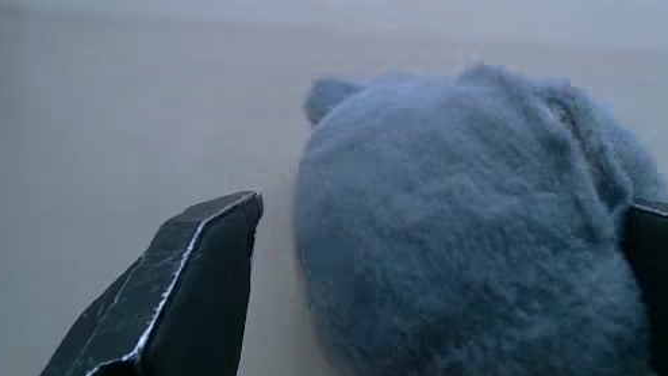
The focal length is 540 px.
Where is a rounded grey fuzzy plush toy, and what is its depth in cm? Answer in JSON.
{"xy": [467, 240], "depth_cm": 8.0}
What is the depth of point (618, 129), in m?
0.100
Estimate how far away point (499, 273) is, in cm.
7.8
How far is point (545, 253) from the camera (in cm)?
8.1
